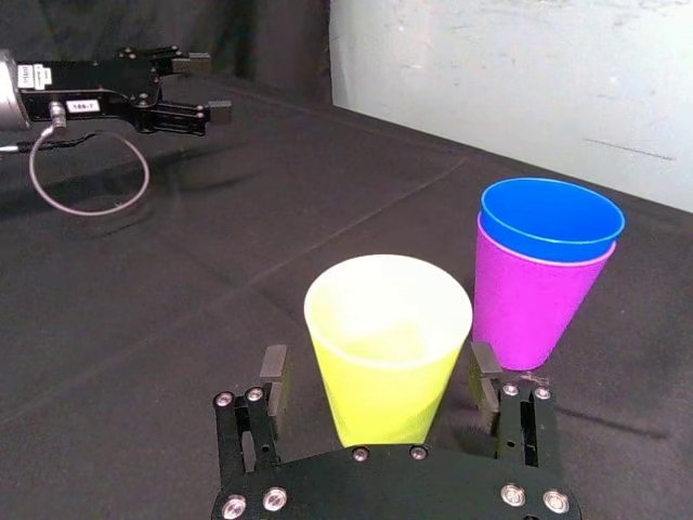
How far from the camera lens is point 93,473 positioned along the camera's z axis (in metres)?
0.194

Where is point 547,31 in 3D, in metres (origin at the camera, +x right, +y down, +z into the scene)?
(0.297, -0.355, 0.638)

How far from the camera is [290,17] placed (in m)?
0.806

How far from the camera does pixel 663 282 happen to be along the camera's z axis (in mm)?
302

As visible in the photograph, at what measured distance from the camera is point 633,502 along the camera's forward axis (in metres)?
0.182

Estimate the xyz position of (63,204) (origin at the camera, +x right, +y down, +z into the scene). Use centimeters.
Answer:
(-27.5, -6.0, 40.5)

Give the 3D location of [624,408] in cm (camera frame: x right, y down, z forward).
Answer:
(14.2, 7.4, 21.9)

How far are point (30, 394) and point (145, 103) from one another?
223 millimetres

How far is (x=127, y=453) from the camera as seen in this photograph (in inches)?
7.95

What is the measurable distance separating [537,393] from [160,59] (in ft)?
1.315

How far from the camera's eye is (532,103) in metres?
0.699

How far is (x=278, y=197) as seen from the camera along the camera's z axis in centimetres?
41.1

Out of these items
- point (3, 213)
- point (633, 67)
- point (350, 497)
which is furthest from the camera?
point (633, 67)

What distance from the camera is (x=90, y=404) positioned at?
22.4 cm

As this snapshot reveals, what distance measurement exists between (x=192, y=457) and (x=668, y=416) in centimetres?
23.8

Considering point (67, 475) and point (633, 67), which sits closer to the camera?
point (67, 475)

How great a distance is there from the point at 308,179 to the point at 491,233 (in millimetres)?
279

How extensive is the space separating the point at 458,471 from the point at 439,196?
0.323 m

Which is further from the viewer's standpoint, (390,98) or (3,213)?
(390,98)

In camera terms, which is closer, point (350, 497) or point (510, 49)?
point (350, 497)

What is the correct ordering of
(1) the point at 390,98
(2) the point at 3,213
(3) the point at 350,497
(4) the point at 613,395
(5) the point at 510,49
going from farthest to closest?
(1) the point at 390,98, (5) the point at 510,49, (2) the point at 3,213, (4) the point at 613,395, (3) the point at 350,497

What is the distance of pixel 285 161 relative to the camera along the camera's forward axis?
48.2 centimetres

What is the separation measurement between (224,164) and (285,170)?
73mm
